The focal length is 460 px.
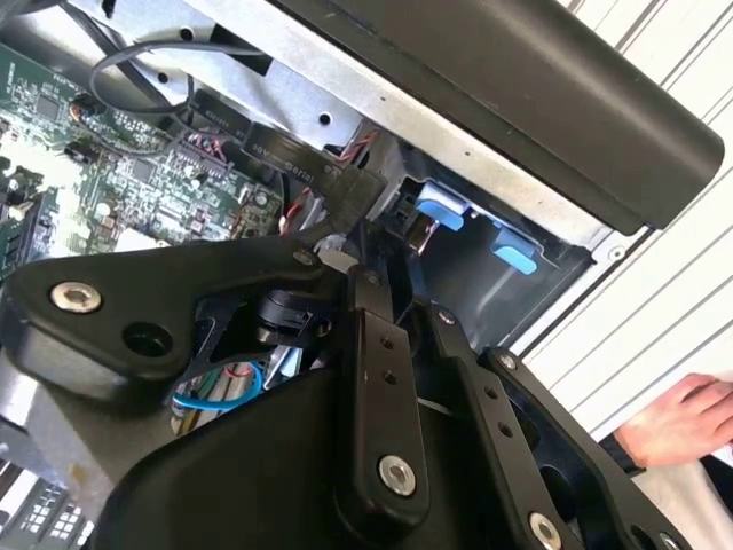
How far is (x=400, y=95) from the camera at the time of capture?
0.12 m

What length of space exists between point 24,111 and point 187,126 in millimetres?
99

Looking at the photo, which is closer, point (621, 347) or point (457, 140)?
point (457, 140)

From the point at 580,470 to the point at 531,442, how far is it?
1.3 centimetres

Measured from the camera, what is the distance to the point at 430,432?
0.09 meters

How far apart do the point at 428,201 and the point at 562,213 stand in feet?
0.13

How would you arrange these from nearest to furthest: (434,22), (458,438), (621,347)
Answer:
(458,438), (434,22), (621,347)

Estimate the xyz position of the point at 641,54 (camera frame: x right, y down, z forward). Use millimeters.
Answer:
(162, -128, 262)

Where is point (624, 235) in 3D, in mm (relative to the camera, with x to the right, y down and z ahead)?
(81, -12, 141)

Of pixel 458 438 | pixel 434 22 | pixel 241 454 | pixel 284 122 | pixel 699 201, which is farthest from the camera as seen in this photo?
pixel 699 201

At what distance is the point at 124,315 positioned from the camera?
0.07m

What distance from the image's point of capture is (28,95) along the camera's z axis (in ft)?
0.86

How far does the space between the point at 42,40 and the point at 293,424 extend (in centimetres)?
29.7

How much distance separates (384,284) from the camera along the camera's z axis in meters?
0.12

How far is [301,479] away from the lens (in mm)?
68

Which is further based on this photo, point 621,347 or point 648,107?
point 621,347

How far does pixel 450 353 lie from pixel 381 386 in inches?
1.36

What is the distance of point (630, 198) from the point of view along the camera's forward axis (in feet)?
0.44

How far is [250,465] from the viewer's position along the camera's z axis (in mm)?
66

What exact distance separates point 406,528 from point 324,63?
10.5 centimetres

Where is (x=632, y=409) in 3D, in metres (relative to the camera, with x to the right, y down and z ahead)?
(0.254, 0.130, 0.426)

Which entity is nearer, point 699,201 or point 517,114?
point 517,114

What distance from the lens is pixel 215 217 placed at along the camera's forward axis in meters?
0.30
